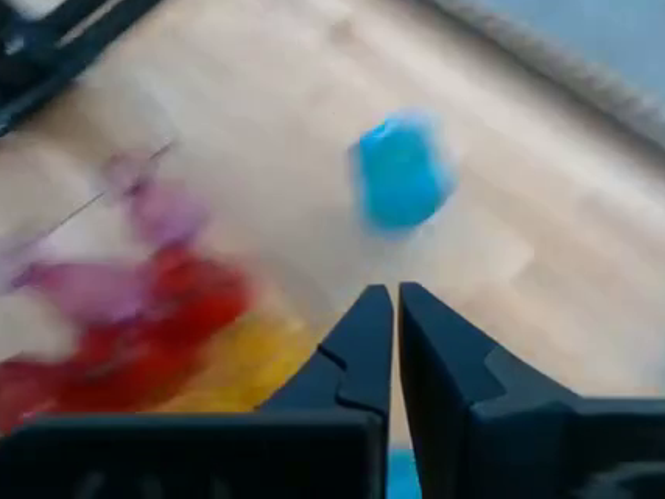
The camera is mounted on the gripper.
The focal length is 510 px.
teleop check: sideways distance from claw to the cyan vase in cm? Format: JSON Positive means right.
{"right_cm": 3.2}
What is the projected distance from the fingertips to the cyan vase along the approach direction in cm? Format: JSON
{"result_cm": 27.7}
